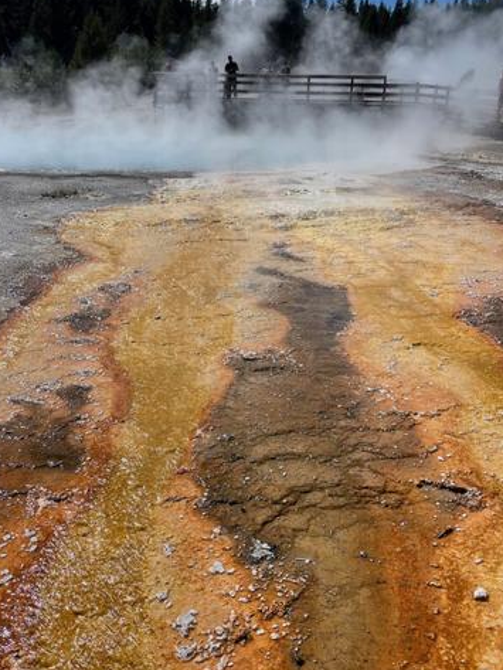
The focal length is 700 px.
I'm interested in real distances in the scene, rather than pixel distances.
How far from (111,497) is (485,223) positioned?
6.90 metres

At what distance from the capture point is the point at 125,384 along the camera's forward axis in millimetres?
4824

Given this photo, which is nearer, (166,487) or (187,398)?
(166,487)

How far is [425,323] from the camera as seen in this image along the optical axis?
580 centimetres

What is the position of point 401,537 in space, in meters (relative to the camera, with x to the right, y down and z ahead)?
(0.73, 0.98, 3.45)

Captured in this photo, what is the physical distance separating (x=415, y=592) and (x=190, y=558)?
1024 millimetres

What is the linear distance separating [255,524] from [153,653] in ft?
2.86

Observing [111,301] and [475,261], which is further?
[475,261]

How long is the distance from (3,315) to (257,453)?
2.85 meters

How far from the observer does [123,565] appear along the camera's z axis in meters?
3.28

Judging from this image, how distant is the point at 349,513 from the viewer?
360cm

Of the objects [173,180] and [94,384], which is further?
[173,180]

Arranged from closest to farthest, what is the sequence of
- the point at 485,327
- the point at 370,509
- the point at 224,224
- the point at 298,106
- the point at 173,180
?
the point at 370,509 → the point at 485,327 → the point at 224,224 → the point at 173,180 → the point at 298,106

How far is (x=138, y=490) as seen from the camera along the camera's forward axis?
379 cm

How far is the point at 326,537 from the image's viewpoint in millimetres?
3438

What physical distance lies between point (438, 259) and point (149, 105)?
16336 mm

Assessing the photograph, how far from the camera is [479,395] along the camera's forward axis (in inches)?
184

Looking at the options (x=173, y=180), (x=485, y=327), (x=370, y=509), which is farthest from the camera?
(x=173, y=180)

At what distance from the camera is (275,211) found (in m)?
9.57

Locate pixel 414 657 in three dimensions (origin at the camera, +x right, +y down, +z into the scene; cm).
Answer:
(64, 126, 282)

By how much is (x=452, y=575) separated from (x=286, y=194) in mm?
8179

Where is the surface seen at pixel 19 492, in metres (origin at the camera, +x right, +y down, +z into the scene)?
(-1.23, 0.83, 3.73)

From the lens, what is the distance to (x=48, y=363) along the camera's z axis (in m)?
5.05
